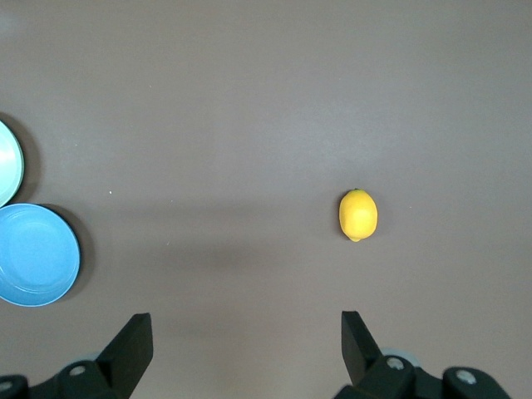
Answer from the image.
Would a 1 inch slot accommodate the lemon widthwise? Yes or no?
No.
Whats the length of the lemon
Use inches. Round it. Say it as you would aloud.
Four inches.
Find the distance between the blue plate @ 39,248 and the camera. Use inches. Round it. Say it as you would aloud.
Twenty-four inches.
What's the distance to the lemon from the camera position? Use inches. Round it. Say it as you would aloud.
Twenty-one inches.
